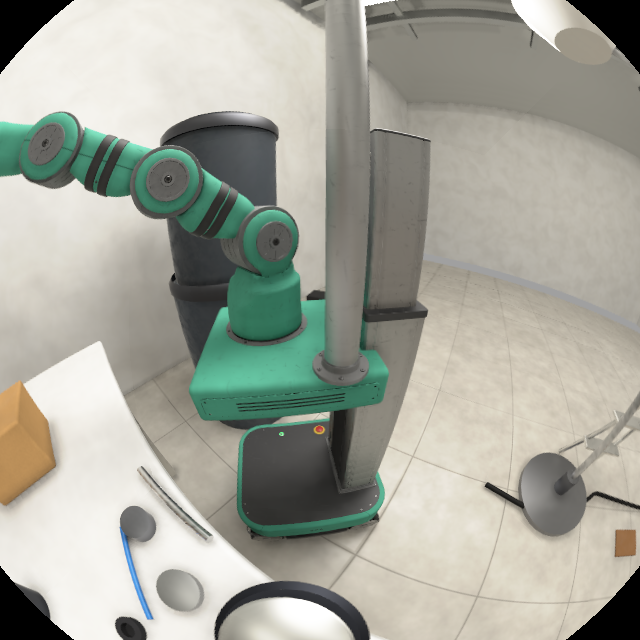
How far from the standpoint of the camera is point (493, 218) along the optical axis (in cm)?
420.5

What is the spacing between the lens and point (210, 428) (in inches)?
48.77

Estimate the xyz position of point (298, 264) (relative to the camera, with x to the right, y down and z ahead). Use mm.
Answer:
(-245, -632, 2716)

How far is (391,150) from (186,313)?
96.3 cm

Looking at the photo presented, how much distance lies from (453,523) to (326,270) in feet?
4.006

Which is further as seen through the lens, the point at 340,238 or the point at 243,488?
the point at 243,488

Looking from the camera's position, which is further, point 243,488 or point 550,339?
point 550,339

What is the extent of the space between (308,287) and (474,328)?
2.019 m

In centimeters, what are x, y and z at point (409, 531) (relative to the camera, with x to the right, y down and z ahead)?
(38.7, 91.6, 72.0)

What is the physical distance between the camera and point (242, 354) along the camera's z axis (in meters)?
0.406

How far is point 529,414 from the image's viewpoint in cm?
117.9

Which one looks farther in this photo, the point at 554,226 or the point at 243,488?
the point at 554,226

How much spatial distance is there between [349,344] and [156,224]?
166.3 cm

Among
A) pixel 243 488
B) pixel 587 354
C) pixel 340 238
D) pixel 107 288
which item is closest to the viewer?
pixel 340 238

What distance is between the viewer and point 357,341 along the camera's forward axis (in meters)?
0.340

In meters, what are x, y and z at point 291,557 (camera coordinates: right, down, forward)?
(-0.115, 0.957, 0.642)

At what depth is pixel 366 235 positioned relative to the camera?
0.274m

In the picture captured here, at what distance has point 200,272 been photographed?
33.74 inches

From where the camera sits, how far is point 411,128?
170.41 inches

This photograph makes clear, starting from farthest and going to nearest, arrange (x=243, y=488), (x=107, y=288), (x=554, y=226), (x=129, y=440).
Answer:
(x=554, y=226) → (x=107, y=288) → (x=243, y=488) → (x=129, y=440)

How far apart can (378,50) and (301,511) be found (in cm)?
528.8

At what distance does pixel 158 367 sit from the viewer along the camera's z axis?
1603 mm

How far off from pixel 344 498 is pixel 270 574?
0.482 meters
